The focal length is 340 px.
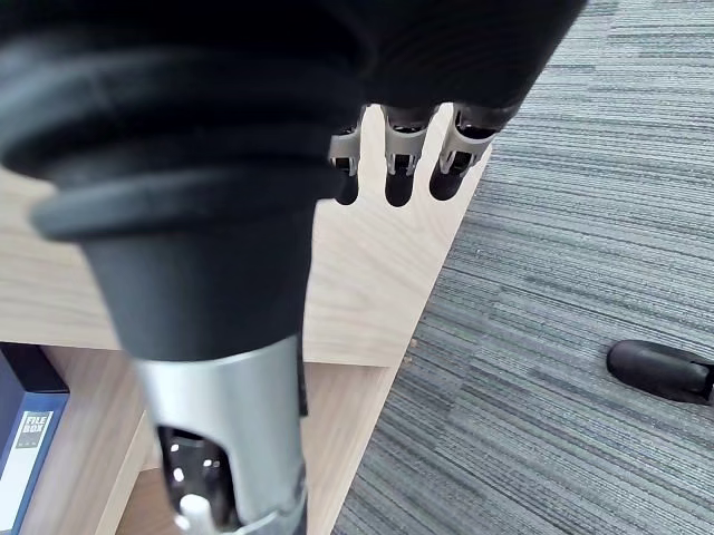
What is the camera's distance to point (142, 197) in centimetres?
4.6

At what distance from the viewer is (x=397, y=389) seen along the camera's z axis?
64.1 cm

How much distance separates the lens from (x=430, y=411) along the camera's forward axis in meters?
0.602

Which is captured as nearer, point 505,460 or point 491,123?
point 491,123

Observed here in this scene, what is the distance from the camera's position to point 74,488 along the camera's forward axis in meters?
0.295

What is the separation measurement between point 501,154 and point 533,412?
18.41 inches

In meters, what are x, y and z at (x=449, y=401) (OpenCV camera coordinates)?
(0.180, 0.213, 0.591)

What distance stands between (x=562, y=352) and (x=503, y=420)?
0.469 feet

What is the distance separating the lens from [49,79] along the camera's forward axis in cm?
4.0

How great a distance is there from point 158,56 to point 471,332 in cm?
62.1

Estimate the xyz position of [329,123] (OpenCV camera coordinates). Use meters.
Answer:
(-0.003, -0.026, 0.056)

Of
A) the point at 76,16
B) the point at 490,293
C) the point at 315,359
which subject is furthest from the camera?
the point at 490,293

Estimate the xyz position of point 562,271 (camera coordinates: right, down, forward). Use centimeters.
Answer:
(35.5, -1.6, 55.0)

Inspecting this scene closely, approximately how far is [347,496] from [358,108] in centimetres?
73.1

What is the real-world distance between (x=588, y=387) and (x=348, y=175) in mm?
542

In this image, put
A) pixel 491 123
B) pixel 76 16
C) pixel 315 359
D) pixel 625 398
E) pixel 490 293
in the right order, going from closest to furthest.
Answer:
pixel 76 16
pixel 491 123
pixel 315 359
pixel 625 398
pixel 490 293

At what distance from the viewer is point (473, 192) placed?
25.80 inches

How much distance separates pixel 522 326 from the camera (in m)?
0.560

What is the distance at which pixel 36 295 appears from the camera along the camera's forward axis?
0.158 metres

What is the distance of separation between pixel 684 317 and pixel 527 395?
9.41 inches

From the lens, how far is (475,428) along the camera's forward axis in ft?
1.836
